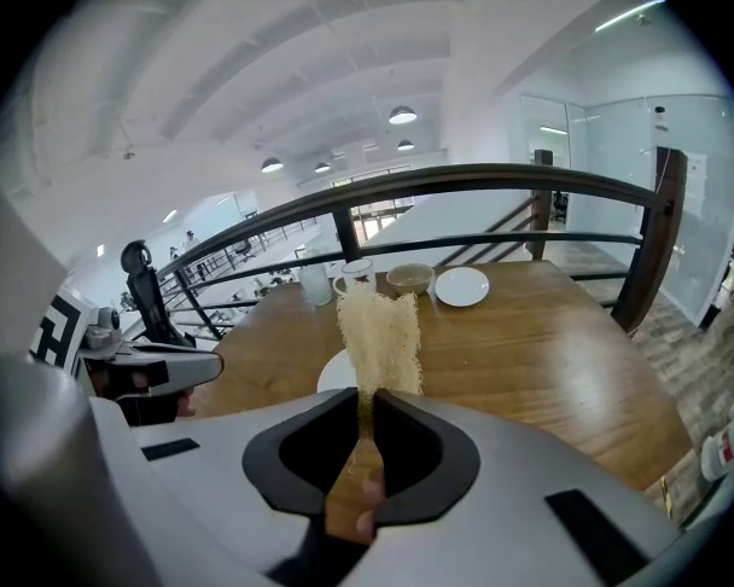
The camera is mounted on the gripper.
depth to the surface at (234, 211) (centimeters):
395.8
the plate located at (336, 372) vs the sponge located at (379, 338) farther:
plate
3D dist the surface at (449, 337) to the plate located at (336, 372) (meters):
0.209
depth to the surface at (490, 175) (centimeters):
42.2
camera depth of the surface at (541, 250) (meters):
1.589
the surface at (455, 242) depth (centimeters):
56.7
